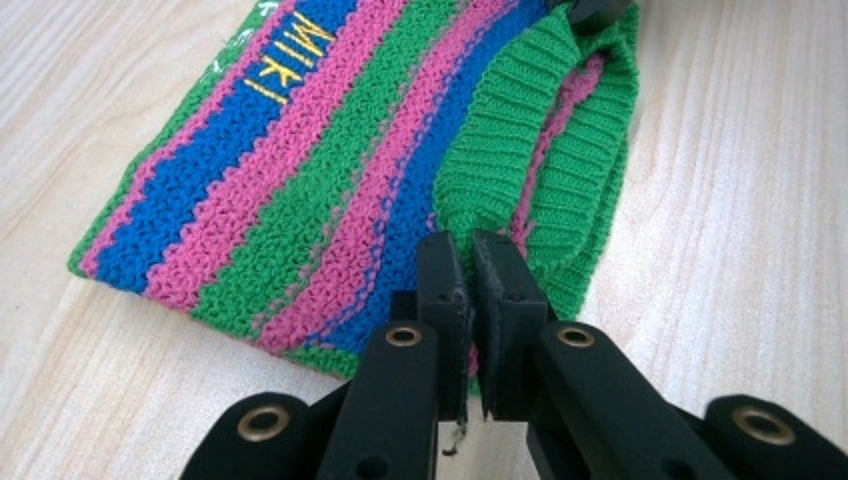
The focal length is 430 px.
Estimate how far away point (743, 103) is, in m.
0.143
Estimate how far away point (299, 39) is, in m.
0.125
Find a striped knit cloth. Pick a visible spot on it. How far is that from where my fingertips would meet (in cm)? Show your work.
Where the fingertips would meet: pixel (463, 264), depth ≈ 11.2 cm
Striped knit cloth: pixel (331, 191), depth ≈ 10.4 cm
Forward = object depth - fingertip depth = 10.4 - 11.2 = -0.8 cm
Right of the fingertips ≈ -3.3 cm
Down from the fingertips ≈ -1.8 cm
Straight-line distance = √(forward² + right² + down²) = √((-0.8)² + (-3.3)² + (-1.8)²) = 3.8 cm
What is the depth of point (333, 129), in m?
0.114
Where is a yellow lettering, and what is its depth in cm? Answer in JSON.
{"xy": [291, 53], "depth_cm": 12.3}
